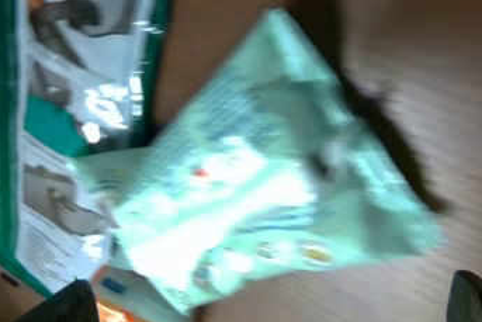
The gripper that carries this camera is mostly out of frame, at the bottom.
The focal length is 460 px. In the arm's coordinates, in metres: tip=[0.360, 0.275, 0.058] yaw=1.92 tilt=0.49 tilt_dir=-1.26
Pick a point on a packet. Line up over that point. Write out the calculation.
Packet: at (266, 193)
Where the gripper would land: (335, 220)
Error right in the image ≈ -0.019 m
Error up in the image ≈ 0.007 m
Image right, in the arm's axes = (cos(yaw), sin(yaw)) = (cos(1.92), sin(1.92)) = (-0.342, 0.940)
Image up, in the arm's axes = (-sin(yaw), cos(yaw)) = (-0.940, -0.342)
Move = error right × image right + error up × image up = -0.019 × (-0.342, 0.940) + 0.007 × (-0.940, -0.342) = (0.000, -0.020) m
New position = tip + move = (0.360, 0.275) + (0.000, -0.020) = (0.360, 0.255) m
Length of the move = √(0.000² + (-0.020)²) = 0.02000 m
Lined up to begin with (within 0.02 m)? 0.02000 ≥ 0.02, so no
